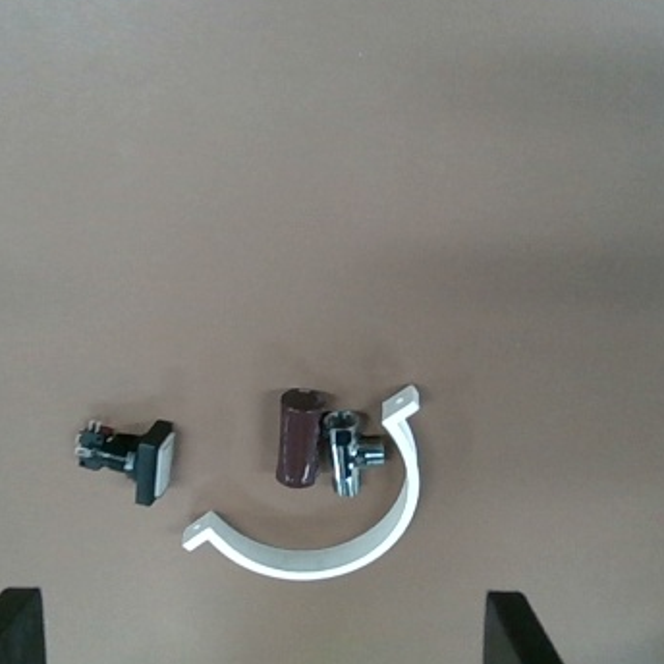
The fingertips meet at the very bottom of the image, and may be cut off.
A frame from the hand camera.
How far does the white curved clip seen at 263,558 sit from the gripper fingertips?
Around 15.2 inches, I'd say.

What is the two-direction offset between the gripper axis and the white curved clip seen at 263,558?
You'd move 1.0 inches left and 4.8 inches down.

